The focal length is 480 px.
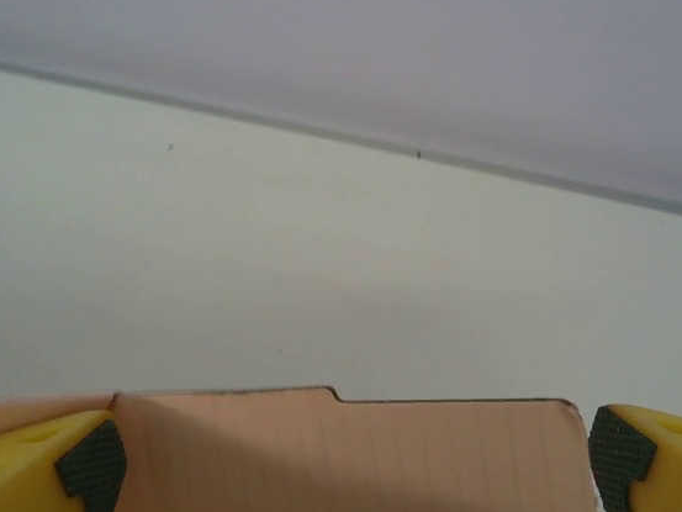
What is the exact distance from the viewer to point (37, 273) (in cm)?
30.7

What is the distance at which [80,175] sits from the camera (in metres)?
0.364

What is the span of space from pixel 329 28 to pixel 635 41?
223 millimetres

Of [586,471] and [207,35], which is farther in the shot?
[207,35]

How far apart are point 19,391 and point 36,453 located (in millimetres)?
227

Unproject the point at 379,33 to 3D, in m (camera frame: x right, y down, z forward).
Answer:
(0.030, -0.172, 0.368)

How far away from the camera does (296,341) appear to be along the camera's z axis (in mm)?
291

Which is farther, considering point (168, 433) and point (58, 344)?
point (58, 344)

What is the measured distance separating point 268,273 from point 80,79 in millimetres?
287

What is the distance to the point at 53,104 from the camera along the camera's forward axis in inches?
16.31

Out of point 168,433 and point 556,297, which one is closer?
point 168,433

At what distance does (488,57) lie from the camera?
0.363m

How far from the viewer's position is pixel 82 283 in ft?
1.000

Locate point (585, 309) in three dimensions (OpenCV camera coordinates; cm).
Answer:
(16.6, 3.6, 32.2)

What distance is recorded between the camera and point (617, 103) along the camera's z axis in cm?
36.6

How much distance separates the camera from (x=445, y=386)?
279 millimetres

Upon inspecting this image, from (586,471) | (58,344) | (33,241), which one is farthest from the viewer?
(33,241)

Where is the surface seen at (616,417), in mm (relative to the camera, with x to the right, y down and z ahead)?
(50, 29, 85)

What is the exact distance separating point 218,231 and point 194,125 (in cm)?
12.5

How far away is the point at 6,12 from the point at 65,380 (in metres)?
0.352

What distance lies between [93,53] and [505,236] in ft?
1.287

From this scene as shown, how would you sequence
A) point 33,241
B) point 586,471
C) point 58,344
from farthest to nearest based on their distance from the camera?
point 33,241, point 58,344, point 586,471

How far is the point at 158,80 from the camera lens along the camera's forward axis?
440 millimetres
